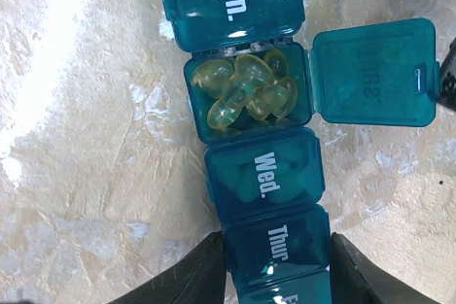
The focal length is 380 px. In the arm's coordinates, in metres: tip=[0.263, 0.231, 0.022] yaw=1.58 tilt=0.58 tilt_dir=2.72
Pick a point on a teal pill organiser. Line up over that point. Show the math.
Teal pill organiser: at (229, 7)
Where the gripper would land: (278, 241)
Error right in the image ≈ -0.016 m
Error up in the image ≈ 0.081 m
Image right, in the arm's axes = (cos(yaw), sin(yaw)) = (cos(1.58), sin(1.58)) = (-0.009, 1.000)
Image up, in the arm's axes = (-sin(yaw), cos(yaw)) = (-1.000, -0.009)
Move = error right × image right + error up × image up = -0.016 × (-0.009, 1.000) + 0.081 × (-1.000, -0.009) = (-0.081, -0.017) m
Goal = tip + move = (0.263, 0.231) + (-0.081, -0.017) = (0.182, 0.214) m
Length of the move = √((-0.081)² + (-0.017)²) = 0.083 m
Lined up already (within 0.02 m)? 0.083 ≥ 0.02, so no
